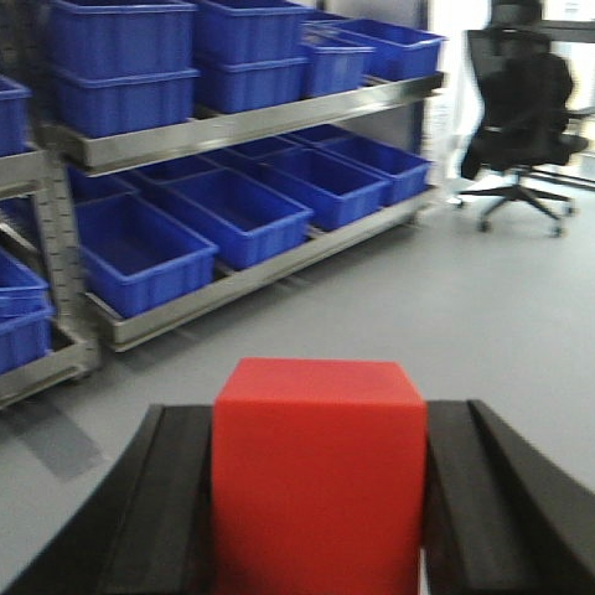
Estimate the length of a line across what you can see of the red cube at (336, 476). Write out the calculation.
Actual span ≈ 3.2 cm
Edge pixels: (212, 476), (423, 476)
Span in pixels = 423 − 212 = 211 px
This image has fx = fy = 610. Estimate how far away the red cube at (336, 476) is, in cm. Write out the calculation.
Depth = focal length × actual span / span in pixels = 610 × 3.2 / 211 = 9.3 cm
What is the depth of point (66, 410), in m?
1.56
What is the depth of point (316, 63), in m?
2.13
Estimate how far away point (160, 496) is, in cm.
8.4
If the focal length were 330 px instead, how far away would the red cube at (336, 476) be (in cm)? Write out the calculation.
Depth = focal length × actual span / span in pixels = 330 × 3.2 / 211 = 5.0 cm
